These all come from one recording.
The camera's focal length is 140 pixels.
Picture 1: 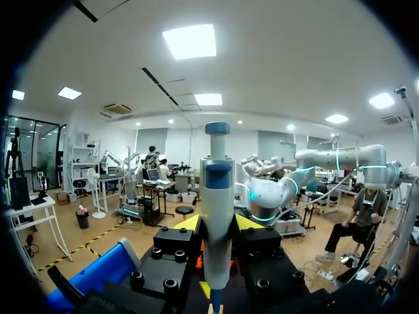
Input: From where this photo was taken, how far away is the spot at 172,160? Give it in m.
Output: 5.03 m
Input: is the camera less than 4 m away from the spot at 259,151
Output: no
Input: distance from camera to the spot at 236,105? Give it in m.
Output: 3.33 m
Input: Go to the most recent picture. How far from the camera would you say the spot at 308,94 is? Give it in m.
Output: 2.13 m
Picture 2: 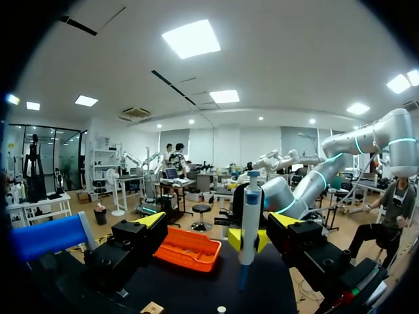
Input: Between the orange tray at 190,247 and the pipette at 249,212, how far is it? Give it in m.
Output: 0.51 m
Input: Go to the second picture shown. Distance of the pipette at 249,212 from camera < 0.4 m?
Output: yes
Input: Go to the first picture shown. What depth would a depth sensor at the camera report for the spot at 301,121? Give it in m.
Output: 3.59 m
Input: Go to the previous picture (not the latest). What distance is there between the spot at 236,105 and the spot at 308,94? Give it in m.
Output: 1.83 m
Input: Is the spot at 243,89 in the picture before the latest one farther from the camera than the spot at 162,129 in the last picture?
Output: no
